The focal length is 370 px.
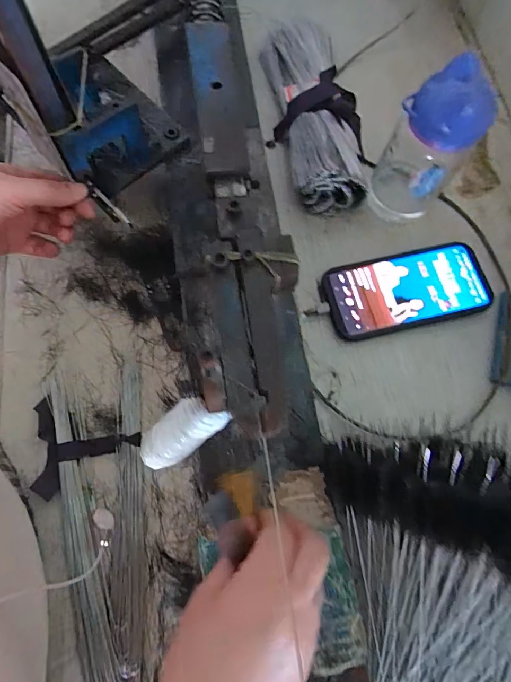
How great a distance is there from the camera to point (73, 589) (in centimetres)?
30.0

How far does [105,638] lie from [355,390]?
29.1 cm

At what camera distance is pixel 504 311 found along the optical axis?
37.3 centimetres

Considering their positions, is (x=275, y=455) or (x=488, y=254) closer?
(x=275, y=455)

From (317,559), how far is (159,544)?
6.07 inches

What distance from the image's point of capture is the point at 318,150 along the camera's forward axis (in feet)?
1.21

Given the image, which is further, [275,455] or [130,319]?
[130,319]

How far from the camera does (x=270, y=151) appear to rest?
0.43m

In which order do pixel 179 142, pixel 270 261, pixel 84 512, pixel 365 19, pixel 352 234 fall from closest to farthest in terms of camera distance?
1. pixel 270 261
2. pixel 84 512
3. pixel 179 142
4. pixel 352 234
5. pixel 365 19

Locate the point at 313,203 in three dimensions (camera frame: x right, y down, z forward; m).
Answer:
(0.062, -0.148, 0.395)

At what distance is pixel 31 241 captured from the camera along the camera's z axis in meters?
0.34

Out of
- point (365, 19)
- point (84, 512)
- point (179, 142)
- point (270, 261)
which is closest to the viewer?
point (270, 261)

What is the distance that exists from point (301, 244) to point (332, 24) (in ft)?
1.04

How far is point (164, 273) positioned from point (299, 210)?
161 mm

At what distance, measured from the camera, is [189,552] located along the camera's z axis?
12.20 inches

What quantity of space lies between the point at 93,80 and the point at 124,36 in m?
0.06

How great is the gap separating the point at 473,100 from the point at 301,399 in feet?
0.86

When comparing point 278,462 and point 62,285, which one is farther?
point 62,285

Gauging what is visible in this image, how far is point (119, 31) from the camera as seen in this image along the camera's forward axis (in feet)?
1.22

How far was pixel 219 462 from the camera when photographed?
29.3cm

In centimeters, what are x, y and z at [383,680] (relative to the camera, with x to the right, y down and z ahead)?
(9.5, 25.1, 27.1)

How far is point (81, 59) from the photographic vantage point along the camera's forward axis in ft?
1.00

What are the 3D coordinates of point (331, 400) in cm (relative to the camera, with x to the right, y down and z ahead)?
(7.2, 5.6, 34.8)
